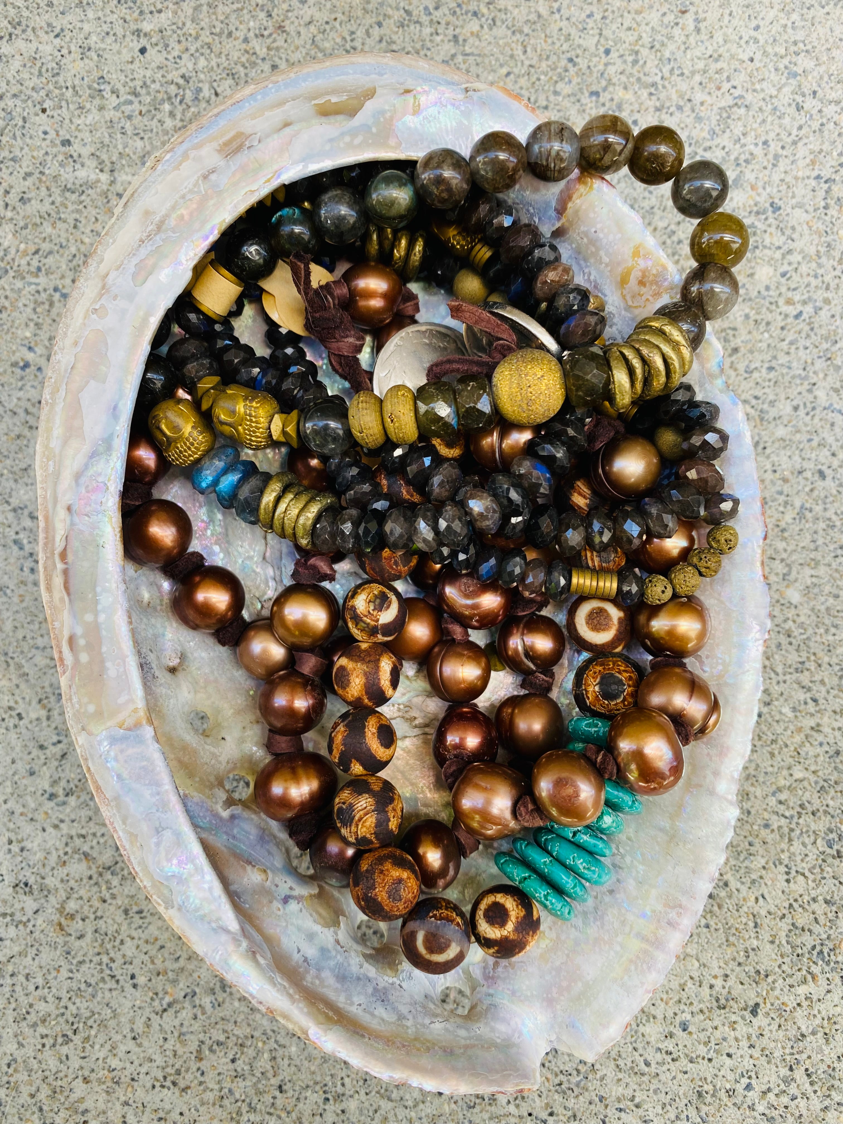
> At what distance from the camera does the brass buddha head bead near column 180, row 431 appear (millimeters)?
157 millimeters.
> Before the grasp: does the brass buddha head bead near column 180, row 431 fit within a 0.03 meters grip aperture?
Yes.
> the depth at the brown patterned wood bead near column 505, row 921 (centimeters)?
15.7 centimeters.
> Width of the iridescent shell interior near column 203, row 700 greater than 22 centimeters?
No.
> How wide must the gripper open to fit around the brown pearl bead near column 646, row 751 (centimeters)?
1.3 centimeters.
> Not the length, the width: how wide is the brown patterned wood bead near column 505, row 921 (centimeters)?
1.1 centimeters.
